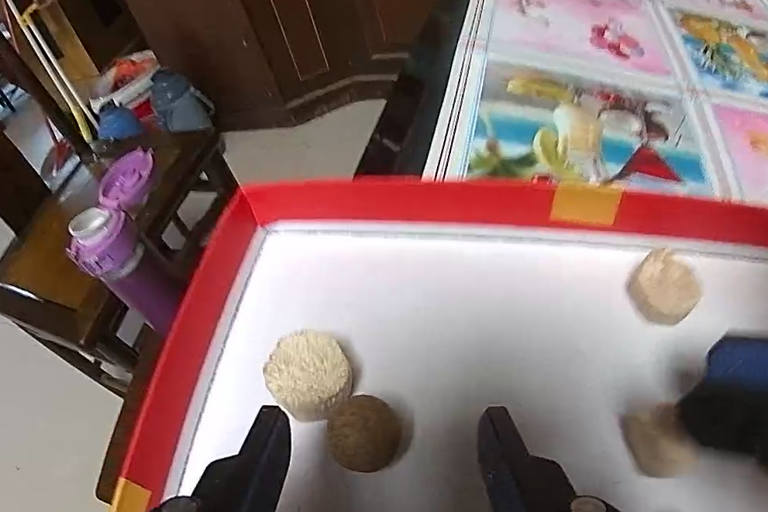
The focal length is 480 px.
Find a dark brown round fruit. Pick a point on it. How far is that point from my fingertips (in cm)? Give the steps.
Where the fingertips would meet: pixel (383, 418), depth ≈ 13.1 cm
Dark brown round fruit: pixel (365, 431), depth ≈ 13.3 cm
Forward = object depth − fingertip depth = 13.3 − 13.1 = 0.2 cm
Right of the fingertips ≈ -0.5 cm
Down from the fingertips ≈ 0.5 cm
Distance = √(forward² + right² + down²) = √(0.2² + (-0.5)² + 0.5²) = 0.7 cm
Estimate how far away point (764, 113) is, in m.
0.218
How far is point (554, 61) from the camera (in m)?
0.258
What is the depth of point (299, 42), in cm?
131.8
